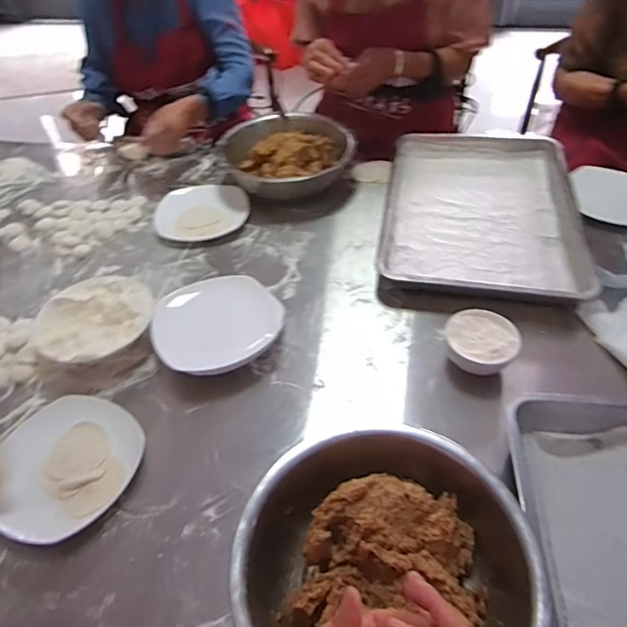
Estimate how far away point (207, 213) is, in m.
0.94
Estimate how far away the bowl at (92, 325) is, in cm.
74.9
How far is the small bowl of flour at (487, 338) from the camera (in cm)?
69.4
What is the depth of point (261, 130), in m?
0.99
